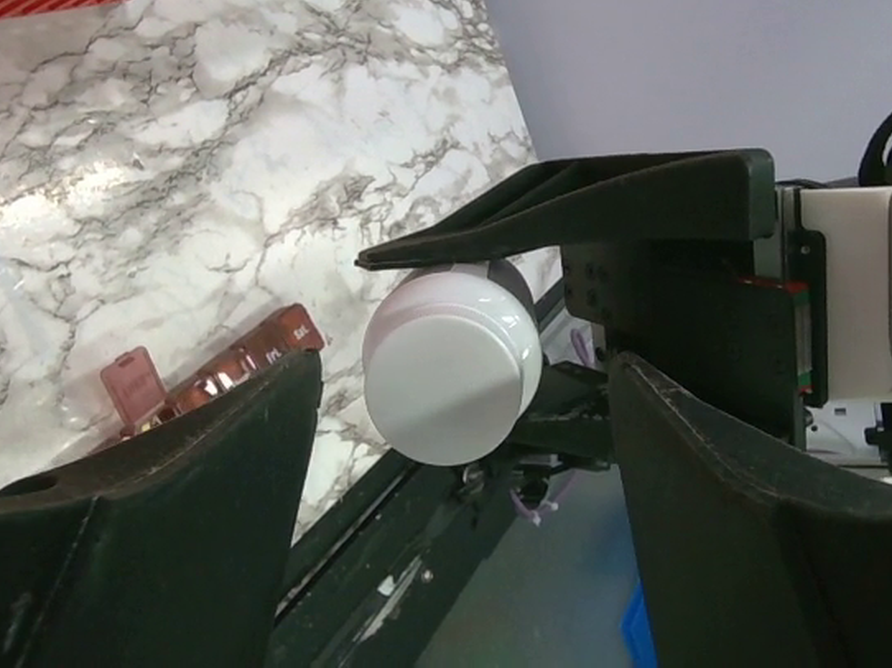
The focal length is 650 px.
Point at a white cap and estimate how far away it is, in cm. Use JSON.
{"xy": [451, 364], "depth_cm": 15.5}
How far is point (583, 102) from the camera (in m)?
0.806
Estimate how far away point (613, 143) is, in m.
0.809
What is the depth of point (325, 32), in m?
0.548
